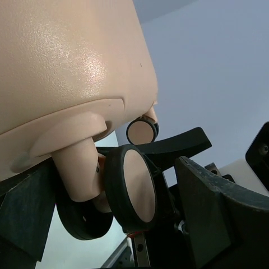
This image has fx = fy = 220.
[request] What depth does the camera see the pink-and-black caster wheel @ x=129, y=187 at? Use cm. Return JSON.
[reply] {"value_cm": 11.8}
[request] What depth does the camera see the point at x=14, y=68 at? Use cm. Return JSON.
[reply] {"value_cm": 8.8}
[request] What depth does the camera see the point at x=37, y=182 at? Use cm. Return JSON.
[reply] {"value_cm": 10.9}
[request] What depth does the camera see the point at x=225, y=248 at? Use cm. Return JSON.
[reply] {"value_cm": 7.9}
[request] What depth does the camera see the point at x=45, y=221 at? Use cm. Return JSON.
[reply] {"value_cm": 11.9}
